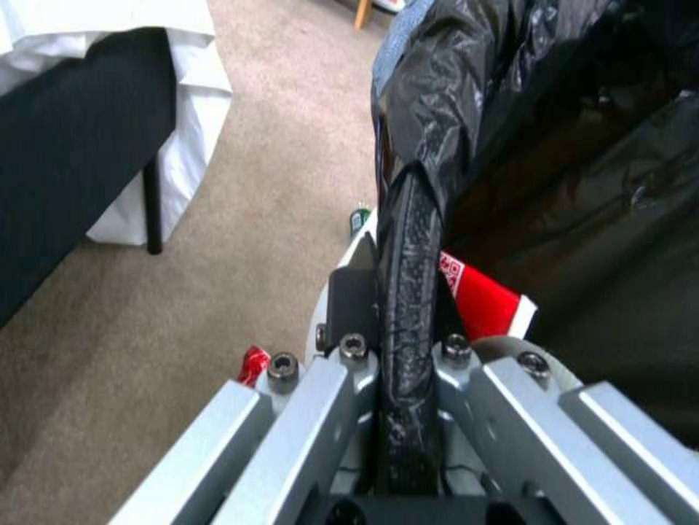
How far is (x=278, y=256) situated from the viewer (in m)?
0.764

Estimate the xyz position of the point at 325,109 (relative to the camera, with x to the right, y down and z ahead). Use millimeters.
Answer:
(-70, -369, 1165)

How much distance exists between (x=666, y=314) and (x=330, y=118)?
1047 millimetres

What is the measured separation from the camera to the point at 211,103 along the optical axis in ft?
1.778

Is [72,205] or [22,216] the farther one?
[72,205]

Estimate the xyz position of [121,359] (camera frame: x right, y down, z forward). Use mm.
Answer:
(-350, 116, 552)

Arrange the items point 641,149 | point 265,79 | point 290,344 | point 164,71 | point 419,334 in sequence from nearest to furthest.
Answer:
point 419,334
point 641,149
point 164,71
point 290,344
point 265,79

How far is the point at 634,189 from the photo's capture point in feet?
0.601

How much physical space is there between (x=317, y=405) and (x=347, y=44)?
63.48 inches

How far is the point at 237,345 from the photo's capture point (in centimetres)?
62.3

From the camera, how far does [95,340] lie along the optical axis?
554mm

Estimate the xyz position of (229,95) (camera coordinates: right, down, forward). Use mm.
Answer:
(-180, -190, 549)

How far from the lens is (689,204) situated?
0.566 feet

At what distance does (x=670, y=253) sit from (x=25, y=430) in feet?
2.222

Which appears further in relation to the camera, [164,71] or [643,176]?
[164,71]

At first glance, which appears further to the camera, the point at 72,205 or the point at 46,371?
the point at 46,371

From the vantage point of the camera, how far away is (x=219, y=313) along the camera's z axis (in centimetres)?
64.5

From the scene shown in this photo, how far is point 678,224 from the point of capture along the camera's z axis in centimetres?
17.7

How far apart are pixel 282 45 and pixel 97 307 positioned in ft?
3.268

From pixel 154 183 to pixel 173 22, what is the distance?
10.13 inches

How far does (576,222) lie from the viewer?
0.199 meters

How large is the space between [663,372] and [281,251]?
668 mm

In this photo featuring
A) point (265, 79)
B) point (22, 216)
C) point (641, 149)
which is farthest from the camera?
point (265, 79)
